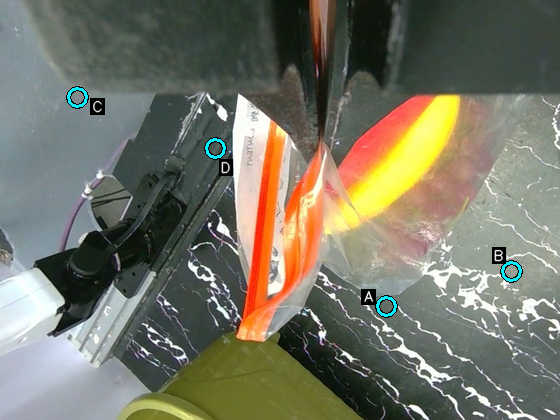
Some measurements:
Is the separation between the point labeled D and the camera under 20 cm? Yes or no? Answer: no
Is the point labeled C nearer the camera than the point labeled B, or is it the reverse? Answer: the point labeled B
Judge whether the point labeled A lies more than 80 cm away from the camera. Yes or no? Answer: no
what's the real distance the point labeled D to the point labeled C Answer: ~22.3 cm
